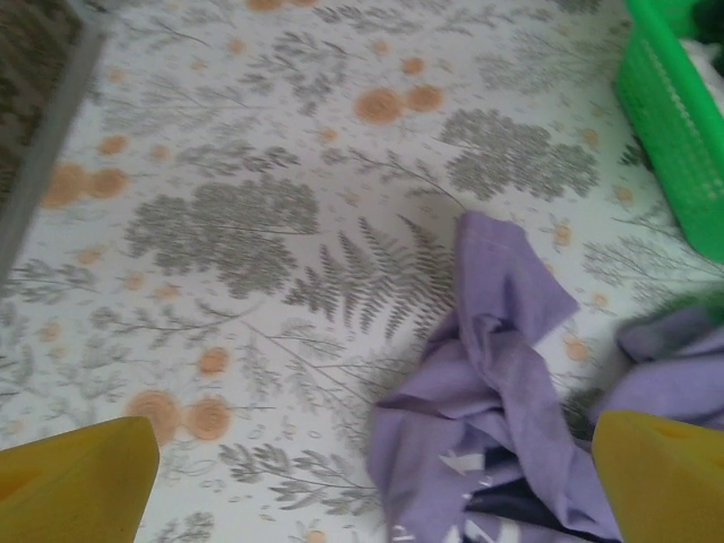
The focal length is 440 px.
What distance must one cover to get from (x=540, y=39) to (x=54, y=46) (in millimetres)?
505

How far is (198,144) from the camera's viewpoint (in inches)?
15.02

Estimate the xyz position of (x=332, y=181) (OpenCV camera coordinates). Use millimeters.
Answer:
(-28, -74, 361)

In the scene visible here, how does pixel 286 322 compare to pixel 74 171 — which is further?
pixel 74 171

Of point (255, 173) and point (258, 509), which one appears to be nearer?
point (258, 509)

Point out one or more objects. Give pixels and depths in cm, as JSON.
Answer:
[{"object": "crumpled lavender cloth t-shirt", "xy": [498, 385], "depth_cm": 23.8}]

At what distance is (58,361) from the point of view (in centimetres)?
31.8

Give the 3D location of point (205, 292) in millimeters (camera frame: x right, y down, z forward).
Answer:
(-121, 15, 331)

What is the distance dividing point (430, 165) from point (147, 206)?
23.5 cm

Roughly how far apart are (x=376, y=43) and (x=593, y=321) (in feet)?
1.02

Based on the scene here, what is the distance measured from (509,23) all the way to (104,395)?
0.47 m

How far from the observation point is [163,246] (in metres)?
0.35

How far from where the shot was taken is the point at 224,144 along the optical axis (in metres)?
0.38

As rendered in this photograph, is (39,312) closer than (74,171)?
Yes

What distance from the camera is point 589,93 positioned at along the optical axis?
38.0cm

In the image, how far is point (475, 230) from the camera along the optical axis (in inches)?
10.63

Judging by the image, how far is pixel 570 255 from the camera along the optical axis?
328mm

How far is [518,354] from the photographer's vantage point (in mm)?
252
